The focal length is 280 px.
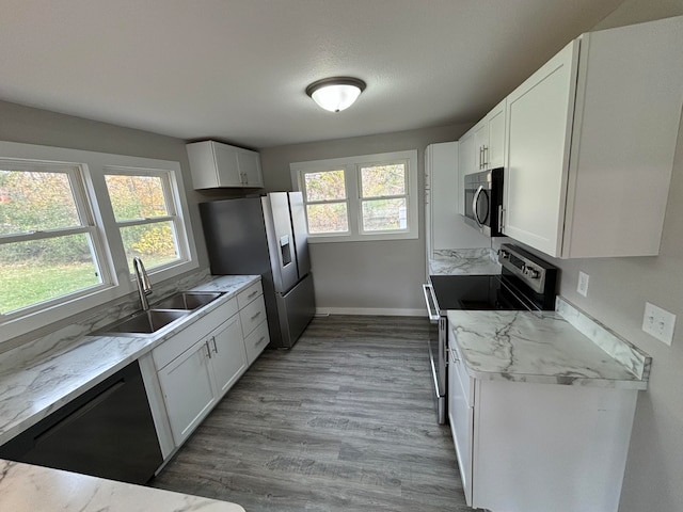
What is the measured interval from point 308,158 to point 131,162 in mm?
1922

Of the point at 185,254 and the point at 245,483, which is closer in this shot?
the point at 245,483

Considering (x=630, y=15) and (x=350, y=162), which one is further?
(x=350, y=162)

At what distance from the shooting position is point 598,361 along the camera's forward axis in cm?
120

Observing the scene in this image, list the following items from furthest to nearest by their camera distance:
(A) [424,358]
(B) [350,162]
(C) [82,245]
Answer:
(B) [350,162] → (A) [424,358] → (C) [82,245]

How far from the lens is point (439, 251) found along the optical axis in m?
2.90

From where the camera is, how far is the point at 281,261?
3025 mm

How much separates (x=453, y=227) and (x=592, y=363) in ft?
5.86

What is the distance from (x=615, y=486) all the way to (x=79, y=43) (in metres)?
2.99

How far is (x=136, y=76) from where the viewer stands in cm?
146

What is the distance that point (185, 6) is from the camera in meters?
0.98

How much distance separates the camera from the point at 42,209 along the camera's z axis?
1.83 metres

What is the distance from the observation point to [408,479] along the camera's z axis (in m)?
1.65

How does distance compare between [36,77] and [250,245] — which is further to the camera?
[250,245]

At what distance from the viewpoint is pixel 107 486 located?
0.70 metres

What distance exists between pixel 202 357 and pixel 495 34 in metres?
2.70

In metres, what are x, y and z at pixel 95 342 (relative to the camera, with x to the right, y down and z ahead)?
(-1.58, 0.56, 1.79)

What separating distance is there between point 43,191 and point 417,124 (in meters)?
3.19

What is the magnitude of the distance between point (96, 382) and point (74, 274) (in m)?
0.99

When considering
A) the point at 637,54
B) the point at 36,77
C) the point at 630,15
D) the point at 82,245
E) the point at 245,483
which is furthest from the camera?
the point at 82,245

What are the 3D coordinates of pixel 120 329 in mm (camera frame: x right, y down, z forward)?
(-1629, 538, 2047)

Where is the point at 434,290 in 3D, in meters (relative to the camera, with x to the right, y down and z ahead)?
(0.71, 0.26, 2.12)

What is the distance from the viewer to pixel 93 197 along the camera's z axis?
206 cm
